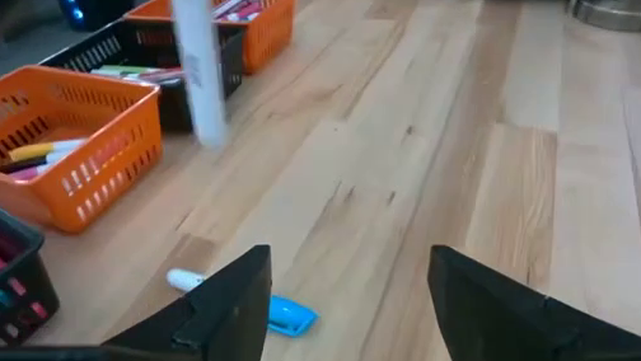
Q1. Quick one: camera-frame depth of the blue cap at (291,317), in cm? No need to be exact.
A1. Around 20 cm.

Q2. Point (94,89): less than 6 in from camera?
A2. No.

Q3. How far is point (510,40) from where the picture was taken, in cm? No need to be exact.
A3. Around 42 cm.

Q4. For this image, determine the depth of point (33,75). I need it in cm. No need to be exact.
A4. Around 34 cm.

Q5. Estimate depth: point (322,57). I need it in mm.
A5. Around 431 mm.

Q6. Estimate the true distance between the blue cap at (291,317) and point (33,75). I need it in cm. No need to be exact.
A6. Around 31 cm.

